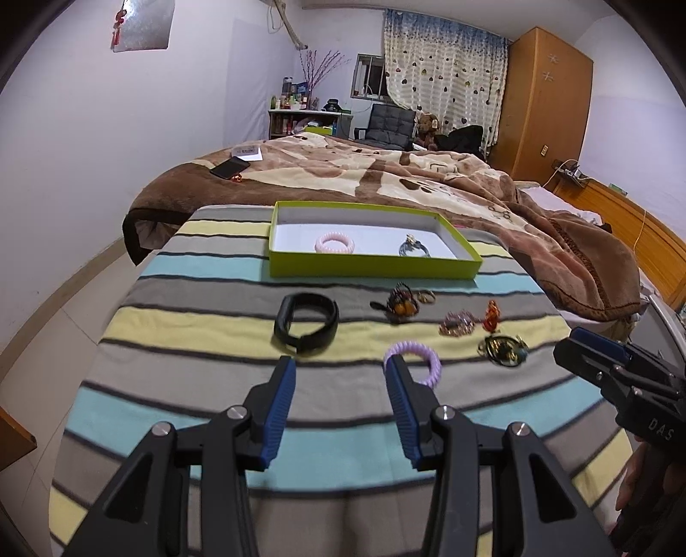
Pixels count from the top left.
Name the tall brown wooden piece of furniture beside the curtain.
It is a wardrobe.

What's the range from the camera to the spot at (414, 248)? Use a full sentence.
Seen from the camera, the spot at (414, 248) lies at a depth of 37.3 centimetres.

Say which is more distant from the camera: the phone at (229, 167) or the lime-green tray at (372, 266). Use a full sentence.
Checking the phone at (229, 167) against the lime-green tray at (372, 266), the farther from the camera turns out to be the phone.

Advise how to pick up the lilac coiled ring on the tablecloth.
Pinch its rim gently.

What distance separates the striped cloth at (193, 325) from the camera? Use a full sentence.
The range from the camera to the striped cloth at (193, 325) is 21.4 centimetres.

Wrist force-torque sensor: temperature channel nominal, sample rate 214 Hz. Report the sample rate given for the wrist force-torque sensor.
The sample rate is 214 Hz.

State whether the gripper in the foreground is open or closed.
The gripper is open.

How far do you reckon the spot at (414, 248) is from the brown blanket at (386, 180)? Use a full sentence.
Measured in 3D, the distance from the spot at (414, 248) to the brown blanket at (386, 180) is 60.0 centimetres.

